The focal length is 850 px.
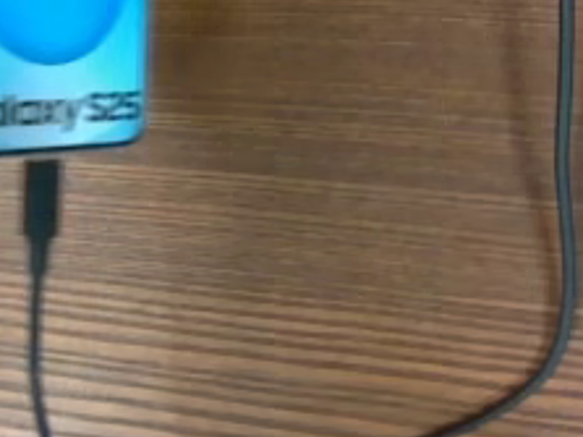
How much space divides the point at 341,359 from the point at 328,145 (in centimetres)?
7.8

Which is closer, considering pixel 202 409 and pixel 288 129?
pixel 288 129

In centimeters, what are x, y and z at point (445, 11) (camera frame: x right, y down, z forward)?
(4.8, -6.7, 29.0)

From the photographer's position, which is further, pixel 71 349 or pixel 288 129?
pixel 71 349

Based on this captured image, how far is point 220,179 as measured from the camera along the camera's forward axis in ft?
1.01

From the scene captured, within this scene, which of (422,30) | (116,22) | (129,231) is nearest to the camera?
(116,22)

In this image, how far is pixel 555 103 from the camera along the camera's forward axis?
0.29 metres

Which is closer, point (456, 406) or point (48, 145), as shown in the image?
point (48, 145)

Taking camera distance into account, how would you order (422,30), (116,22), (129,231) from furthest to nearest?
(129,231) → (422,30) → (116,22)

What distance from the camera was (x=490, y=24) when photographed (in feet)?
0.95

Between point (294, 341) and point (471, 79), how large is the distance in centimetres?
11.0

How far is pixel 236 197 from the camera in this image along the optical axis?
0.31 m

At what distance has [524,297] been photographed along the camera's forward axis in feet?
1.01

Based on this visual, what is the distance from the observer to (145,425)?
0.33 meters

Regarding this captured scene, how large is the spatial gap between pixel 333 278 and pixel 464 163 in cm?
5.9

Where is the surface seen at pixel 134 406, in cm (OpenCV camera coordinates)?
(-6.2, 7.4, 33.2)

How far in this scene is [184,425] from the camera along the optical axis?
33.1cm

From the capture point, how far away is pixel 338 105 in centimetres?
29.9

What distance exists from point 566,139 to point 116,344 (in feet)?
0.57

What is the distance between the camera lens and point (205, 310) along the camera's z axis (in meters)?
0.32

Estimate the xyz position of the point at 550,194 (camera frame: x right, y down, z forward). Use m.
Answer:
(0.081, -0.008, 0.300)

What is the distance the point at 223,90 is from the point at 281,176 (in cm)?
3.7
